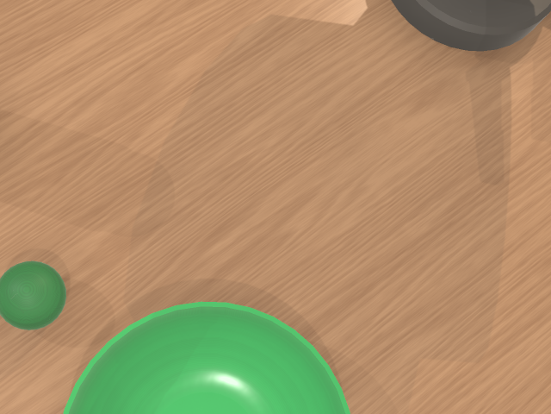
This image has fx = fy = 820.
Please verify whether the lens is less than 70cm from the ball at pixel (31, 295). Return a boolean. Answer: True
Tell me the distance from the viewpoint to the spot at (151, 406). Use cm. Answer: 52.0cm
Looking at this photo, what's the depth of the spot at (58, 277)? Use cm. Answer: 50.8cm
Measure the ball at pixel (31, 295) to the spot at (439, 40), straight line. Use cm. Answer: 34.9cm
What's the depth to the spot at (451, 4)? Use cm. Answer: 59.7cm
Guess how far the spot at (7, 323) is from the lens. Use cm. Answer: 52.4cm
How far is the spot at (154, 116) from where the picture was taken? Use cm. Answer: 57.6cm
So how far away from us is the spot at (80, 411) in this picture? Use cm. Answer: 48.6cm
